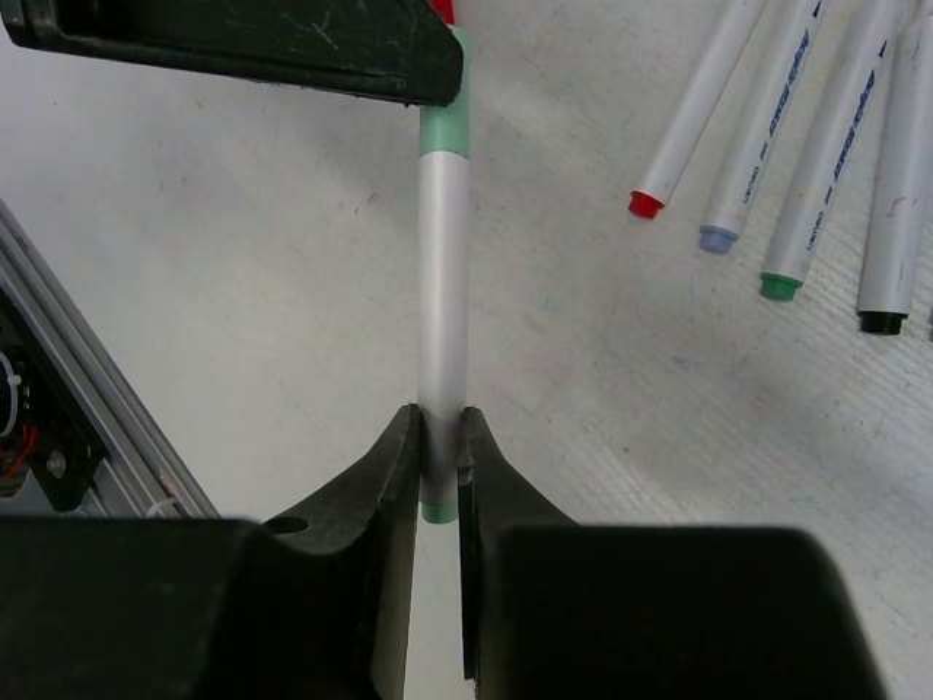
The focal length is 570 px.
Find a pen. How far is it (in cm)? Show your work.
Location: (798, 22)
Opposite edges: (741, 116), (778, 130)
Span in pixels = √((778 − 741)² + (130 − 116)²) = 40 px
Physical span ≈ 1.3 cm
Distance from the camera = focal length × physical span / span in pixels = 570 × 1.3 / 40 = 18.5 cm
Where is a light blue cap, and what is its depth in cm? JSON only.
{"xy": [717, 241], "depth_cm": 19.4}
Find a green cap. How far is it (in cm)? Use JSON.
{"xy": [779, 288], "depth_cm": 18.5}
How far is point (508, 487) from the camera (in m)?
0.09
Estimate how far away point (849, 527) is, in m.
0.18
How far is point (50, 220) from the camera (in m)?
0.42
